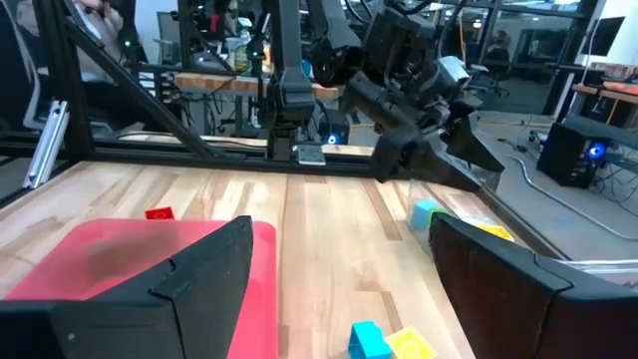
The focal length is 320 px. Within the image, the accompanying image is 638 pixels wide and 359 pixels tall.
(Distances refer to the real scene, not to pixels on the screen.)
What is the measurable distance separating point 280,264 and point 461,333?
0.656ft

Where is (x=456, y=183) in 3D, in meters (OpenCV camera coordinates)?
(0.145, 0.007, 0.339)

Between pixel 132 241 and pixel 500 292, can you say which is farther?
pixel 132 241

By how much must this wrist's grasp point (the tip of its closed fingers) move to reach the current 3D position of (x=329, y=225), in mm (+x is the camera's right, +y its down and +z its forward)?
(7, 51, 352)

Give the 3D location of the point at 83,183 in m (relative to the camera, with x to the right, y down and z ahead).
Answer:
(-0.368, 0.011, 0.506)

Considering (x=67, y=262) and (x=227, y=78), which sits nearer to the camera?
(x=67, y=262)

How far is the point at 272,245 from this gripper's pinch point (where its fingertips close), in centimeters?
22.4

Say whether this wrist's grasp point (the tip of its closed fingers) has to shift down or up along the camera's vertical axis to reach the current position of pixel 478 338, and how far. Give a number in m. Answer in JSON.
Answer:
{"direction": "down", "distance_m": 0.022}

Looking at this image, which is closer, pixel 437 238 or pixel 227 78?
pixel 437 238

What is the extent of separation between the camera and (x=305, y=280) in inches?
14.13

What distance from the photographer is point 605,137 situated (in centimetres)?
261.2

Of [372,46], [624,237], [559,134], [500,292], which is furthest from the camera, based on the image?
[559,134]

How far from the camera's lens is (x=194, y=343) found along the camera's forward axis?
67 millimetres

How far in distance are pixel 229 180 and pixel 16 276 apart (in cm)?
29.8

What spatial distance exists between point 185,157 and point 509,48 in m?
5.055

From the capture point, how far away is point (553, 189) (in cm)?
274.3

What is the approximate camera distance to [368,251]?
0.416 m

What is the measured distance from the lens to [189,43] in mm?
1667

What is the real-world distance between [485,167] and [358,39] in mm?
226

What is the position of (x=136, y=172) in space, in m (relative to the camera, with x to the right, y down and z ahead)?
(-0.316, -0.008, 0.563)

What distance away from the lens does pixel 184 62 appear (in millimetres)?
1636

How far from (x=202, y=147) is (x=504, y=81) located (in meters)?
5.049

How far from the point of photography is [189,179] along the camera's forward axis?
1.829 feet

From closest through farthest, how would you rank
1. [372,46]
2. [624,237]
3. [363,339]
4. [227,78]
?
[363,339], [372,46], [227,78], [624,237]

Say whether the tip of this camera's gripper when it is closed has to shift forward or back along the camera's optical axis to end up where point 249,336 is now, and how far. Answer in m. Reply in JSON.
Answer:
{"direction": "forward", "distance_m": 0.178}

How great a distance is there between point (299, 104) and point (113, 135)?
409 millimetres

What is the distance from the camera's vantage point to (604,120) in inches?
114.79
